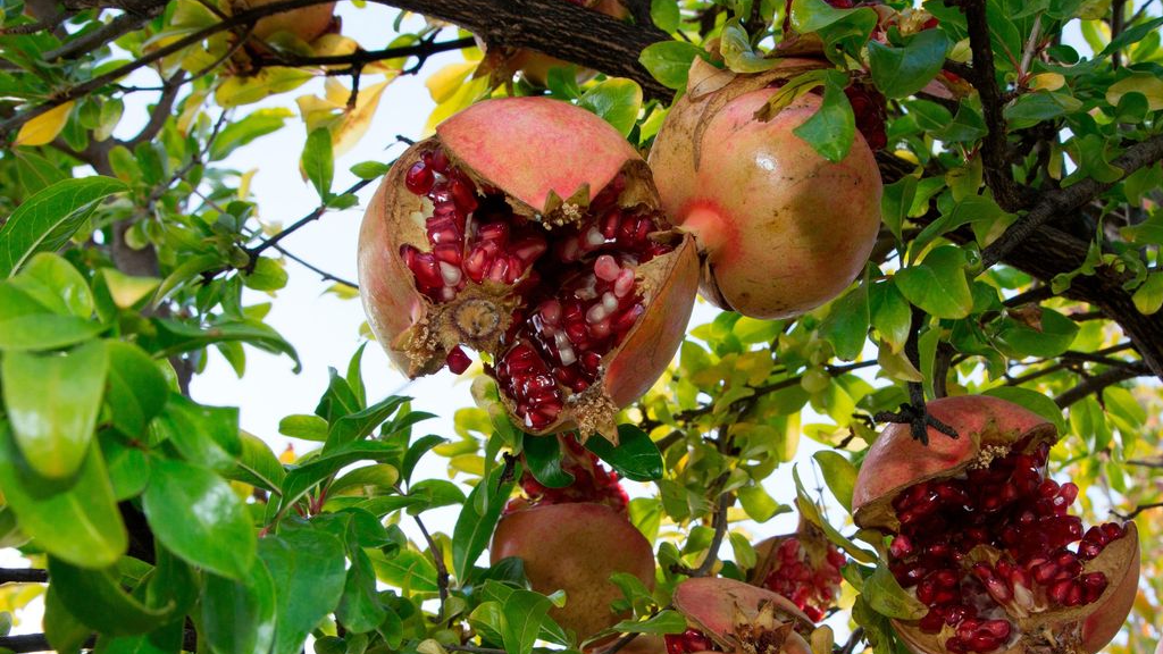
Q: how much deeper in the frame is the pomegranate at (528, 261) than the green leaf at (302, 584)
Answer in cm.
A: 14.6
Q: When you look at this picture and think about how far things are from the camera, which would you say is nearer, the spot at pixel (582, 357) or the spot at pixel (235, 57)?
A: spot at pixel (582, 357)
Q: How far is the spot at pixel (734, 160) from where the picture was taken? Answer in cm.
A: 53.8
